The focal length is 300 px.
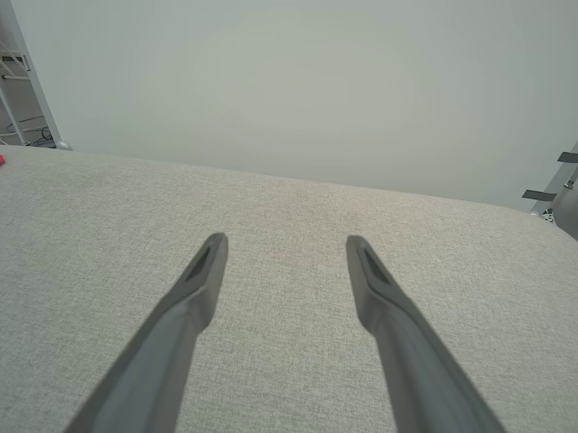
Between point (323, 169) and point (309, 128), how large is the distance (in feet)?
0.327

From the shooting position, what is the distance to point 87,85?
0.646m

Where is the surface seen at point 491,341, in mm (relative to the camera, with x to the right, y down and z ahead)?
(172, 106, 253)

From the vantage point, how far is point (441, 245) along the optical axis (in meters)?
0.348

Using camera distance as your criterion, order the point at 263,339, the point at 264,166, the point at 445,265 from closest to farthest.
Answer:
the point at 263,339 < the point at 445,265 < the point at 264,166

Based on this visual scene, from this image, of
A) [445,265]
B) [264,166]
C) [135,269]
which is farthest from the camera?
[264,166]

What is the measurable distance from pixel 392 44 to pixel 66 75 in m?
0.702

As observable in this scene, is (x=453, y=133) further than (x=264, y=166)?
No

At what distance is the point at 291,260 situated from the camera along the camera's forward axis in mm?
300

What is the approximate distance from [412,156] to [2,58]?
10.170ft

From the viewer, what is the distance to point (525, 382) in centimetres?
22.8

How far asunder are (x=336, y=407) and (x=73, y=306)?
0.223 m

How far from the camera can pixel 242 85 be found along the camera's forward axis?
59.6cm

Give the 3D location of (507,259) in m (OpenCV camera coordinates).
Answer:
(0.251, 0.049, 0.344)

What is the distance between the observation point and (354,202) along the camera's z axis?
409mm

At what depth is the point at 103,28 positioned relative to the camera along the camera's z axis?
56.7 centimetres

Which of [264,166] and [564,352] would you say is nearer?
[564,352]

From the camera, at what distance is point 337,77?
560 mm

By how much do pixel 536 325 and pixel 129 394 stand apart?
0.343 m

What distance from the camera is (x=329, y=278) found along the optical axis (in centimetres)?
28.7

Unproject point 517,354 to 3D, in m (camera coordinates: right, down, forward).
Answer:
(0.189, 0.114, 0.246)

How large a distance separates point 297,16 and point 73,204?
0.467 metres

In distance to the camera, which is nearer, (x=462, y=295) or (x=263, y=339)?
(x=263, y=339)
